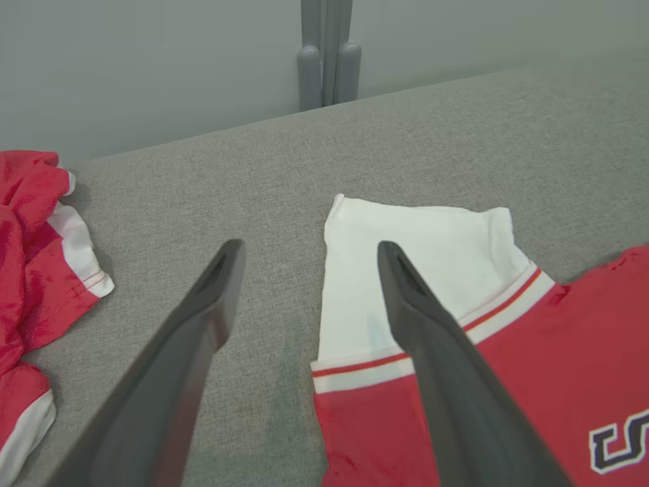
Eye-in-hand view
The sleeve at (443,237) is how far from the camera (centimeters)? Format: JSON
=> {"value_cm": 23.3}
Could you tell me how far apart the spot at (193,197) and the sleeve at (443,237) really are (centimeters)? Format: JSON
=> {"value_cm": 18.8}
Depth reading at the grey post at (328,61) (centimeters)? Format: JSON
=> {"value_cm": 55.8}
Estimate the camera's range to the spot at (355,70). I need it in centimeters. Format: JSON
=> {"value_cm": 57.7}
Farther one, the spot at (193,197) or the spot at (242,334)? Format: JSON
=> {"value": "spot at (193,197)"}
